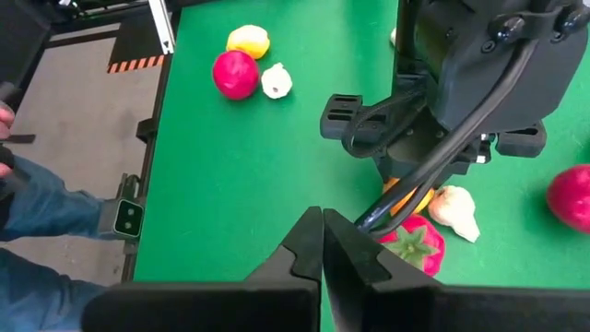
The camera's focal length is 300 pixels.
Please work out how wide the red fruit seen at <236, 73> is. Answer in metres. Answer: 0.064
Which is the closer of the two, the garlic bulb seen at <452, 207> or the red fruit seen at <236, 73>? Answer: garlic bulb
